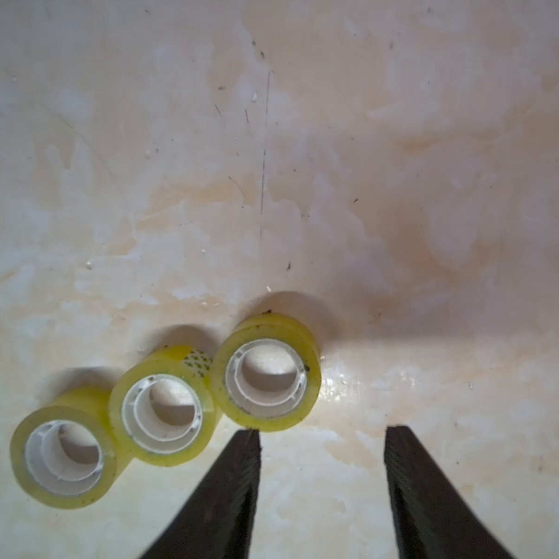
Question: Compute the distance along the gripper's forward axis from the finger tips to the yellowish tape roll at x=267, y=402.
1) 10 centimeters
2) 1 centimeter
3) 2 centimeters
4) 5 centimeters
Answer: 4

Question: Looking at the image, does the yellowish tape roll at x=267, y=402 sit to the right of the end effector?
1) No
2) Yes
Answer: 1

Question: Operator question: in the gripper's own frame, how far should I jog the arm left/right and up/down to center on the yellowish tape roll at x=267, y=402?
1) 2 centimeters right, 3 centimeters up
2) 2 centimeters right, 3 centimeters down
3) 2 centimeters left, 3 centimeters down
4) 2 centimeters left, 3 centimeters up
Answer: 3

